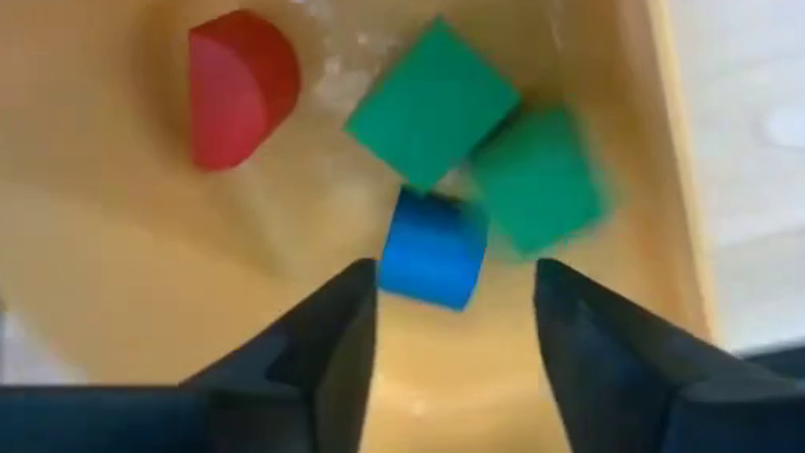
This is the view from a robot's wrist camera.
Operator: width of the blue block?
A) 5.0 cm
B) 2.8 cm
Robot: B)
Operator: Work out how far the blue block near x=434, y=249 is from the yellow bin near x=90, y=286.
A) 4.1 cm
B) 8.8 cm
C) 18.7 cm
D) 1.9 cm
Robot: B)
